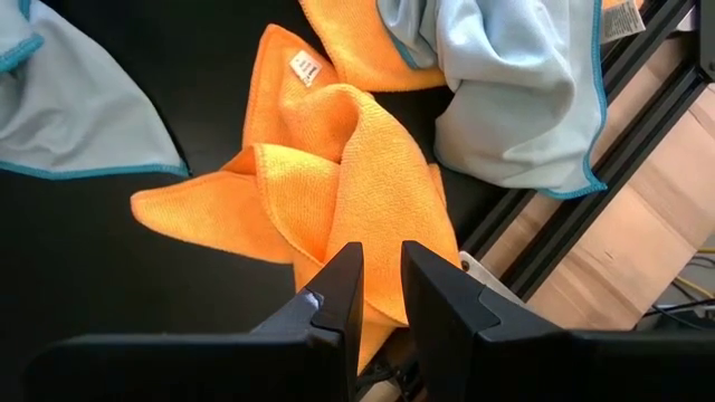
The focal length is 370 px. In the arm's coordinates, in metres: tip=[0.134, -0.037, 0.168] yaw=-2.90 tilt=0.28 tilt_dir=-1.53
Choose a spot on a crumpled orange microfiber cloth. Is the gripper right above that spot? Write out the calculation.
Crumpled orange microfiber cloth: at (335, 183)
Where the gripper would land: (362, 213)
Offset right in the picture ≈ -0.017 m
Offset up in the picture ≈ 0.019 m
Picture right, in the arm's axes = (cos(yaw), sin(yaw)) = (cos(-2.90), sin(-2.90)) = (-0.971, -0.239)
Picture up, in the arm's axes = (-sin(yaw), cos(yaw)) = (0.239, -0.971)
Move = offset right × picture right + offset up × picture up = -0.017 × (-0.971, -0.239) + 0.019 × (0.239, -0.971) = (0.021, -0.014) m
New position = tip + move = (0.134, -0.037) + (0.021, -0.014) = (0.155, -0.051) m
Distance to move = √(0.021² + (-0.014)²) = 0.025 m
Lined up (within 0.02 m)? 0.025 ≥ 0.02, so no
